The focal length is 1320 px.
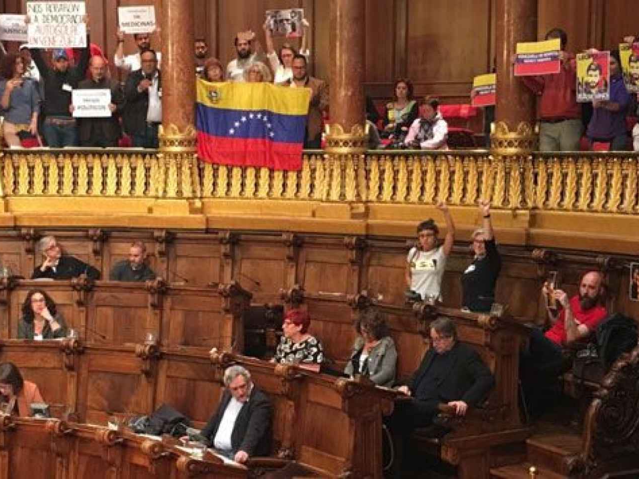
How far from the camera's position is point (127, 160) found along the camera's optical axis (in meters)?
12.3

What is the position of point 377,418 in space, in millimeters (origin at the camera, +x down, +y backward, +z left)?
(993, -7282, -322)

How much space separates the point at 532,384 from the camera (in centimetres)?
825

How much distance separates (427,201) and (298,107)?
5.22 feet

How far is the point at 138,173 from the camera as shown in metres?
12.3

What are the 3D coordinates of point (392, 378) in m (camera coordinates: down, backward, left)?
(0.88, -8.33, -0.46)

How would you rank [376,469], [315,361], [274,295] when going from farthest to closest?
[274,295]
[315,361]
[376,469]

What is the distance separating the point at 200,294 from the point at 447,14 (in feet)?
18.0

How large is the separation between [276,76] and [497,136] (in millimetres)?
2670

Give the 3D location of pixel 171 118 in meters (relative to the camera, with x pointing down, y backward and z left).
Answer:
(-1.11, -12.07, 1.36)

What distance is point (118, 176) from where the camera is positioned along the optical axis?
40.6 feet

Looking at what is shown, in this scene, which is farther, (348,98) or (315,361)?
(348,98)

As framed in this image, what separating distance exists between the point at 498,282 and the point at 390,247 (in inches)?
45.6

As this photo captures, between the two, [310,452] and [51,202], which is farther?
[51,202]

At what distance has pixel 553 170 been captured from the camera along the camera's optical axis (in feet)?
33.3

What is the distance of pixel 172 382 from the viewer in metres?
8.72

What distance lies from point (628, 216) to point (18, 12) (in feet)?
27.9

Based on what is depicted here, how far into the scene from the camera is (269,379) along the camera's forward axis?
7976 mm

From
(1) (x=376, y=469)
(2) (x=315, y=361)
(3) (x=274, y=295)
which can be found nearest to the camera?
(1) (x=376, y=469)

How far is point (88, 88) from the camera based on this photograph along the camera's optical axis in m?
12.2

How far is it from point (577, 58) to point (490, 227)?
155 centimetres

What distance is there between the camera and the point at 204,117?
12.1 metres

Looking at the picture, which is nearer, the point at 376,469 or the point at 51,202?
the point at 376,469
